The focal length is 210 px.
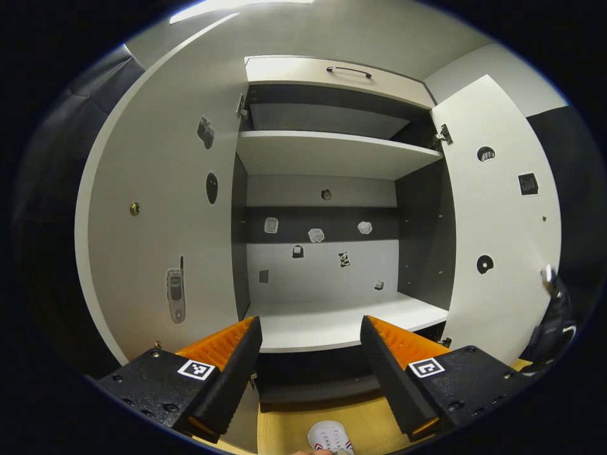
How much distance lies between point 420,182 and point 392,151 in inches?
6.54

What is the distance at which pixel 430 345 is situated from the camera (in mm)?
82

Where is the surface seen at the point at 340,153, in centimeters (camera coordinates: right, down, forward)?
(8.5, -19.5, 43.7)

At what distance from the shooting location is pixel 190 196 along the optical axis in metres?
0.163

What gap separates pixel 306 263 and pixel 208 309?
1.386 feet

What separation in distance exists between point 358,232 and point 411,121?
0.449 m

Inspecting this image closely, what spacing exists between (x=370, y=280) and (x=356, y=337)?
11.60 inches

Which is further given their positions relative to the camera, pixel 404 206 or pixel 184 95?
pixel 404 206

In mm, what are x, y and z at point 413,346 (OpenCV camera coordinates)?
(64, 80, 87)

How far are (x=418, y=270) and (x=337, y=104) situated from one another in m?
0.576

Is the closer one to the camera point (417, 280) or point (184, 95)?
point (184, 95)

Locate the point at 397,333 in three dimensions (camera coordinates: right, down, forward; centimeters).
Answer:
(6.2, 8.0, 10.6)

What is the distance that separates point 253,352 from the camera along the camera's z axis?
115mm

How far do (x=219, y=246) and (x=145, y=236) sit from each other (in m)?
0.153

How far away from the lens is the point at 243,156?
436 millimetres

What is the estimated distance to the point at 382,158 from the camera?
0.452 m

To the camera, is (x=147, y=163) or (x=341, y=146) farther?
(x=341, y=146)

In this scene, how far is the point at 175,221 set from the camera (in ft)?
0.449

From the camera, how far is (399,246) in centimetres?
61.5

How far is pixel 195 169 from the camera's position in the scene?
0.170 meters

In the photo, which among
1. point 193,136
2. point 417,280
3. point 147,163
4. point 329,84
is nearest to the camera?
point 147,163

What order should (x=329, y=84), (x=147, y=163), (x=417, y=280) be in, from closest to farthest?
(x=147, y=163) < (x=329, y=84) < (x=417, y=280)

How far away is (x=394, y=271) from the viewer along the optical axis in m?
0.616
